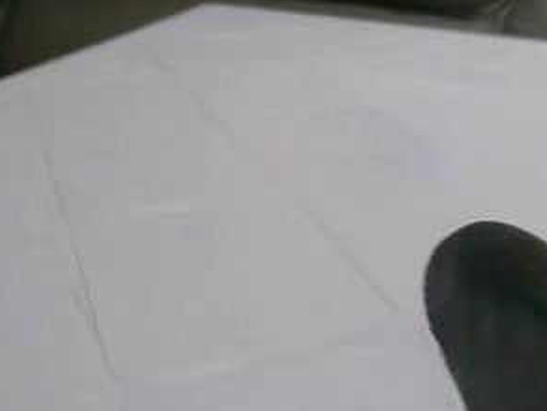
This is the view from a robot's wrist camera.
[request] Pixel column 25, row 282 and pixel column 158, row 196: which of them is farther from the lens?
[reply] Pixel column 158, row 196.
[request] What depth would a depth sensor at the camera report for pixel column 208, row 205?
[reply] Depth: 34.2 cm.
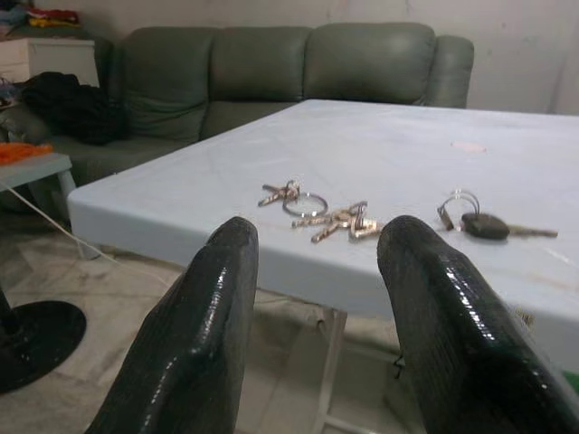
[request] Pixel column 400, row 293 and pixel column 540, row 194: which of them is farther from the lens?
[reply] Pixel column 540, row 194.
[request] What depth would a depth sensor at the camera report for pixel column 536, row 261?
[reply] Depth: 24.9 cm.
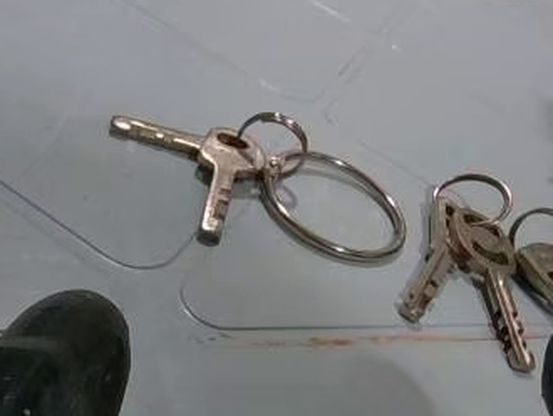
[request] Pixel column 334, row 396 and pixel column 66, row 334: which of them is farther from the lens?
[reply] Pixel column 334, row 396.
[request] What depth would a depth sensor at the camera report for pixel column 56, row 198?
[reply] Depth: 14.7 cm.
